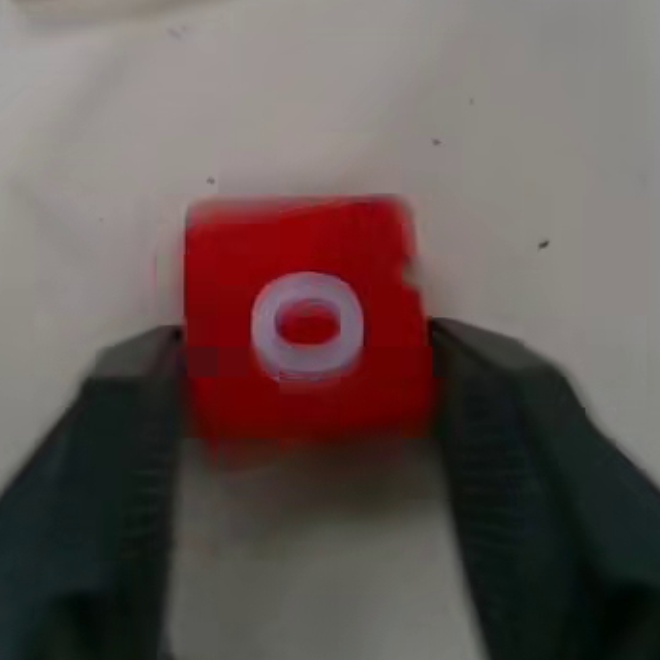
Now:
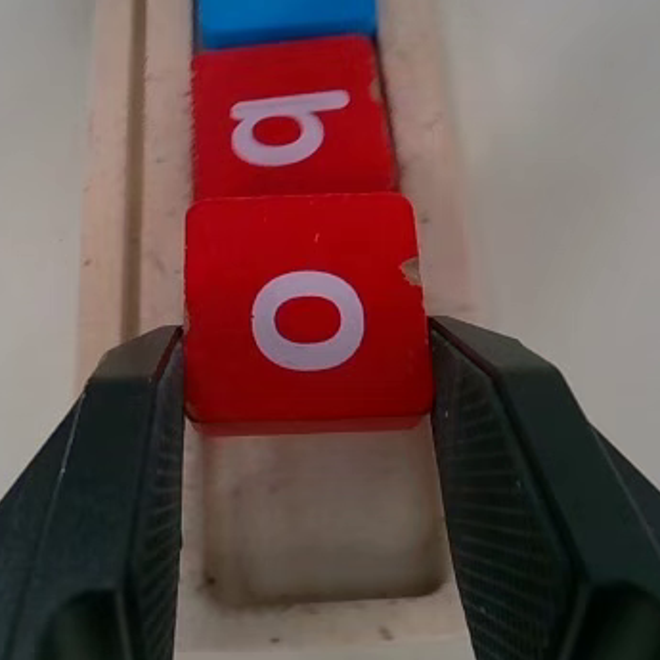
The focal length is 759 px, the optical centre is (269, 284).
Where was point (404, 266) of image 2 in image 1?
moved
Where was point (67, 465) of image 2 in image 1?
on the gripper
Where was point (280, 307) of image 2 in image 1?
moved
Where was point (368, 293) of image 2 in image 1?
moved
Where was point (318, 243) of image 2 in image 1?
moved
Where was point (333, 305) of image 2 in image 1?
moved
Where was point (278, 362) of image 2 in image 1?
moved
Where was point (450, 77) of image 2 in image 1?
out of view
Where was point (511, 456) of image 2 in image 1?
on the gripper
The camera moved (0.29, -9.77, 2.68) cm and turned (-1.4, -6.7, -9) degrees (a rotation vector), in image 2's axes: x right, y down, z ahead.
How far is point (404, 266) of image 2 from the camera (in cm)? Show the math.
Match in image 1: it moved, so can't triangulate
Depth ≈ 9.8 cm
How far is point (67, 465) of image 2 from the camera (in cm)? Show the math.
Match in image 1: it moves with the camera, so can't triangulate
Depth ≈ 6.8 cm
